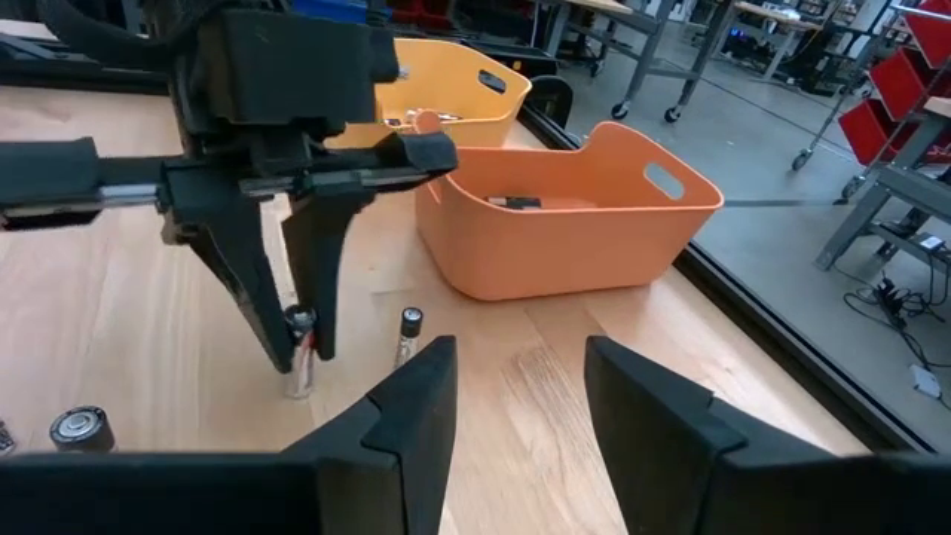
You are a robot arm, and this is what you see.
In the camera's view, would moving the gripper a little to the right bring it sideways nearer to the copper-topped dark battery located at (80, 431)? no
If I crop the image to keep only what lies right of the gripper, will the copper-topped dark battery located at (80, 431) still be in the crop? no
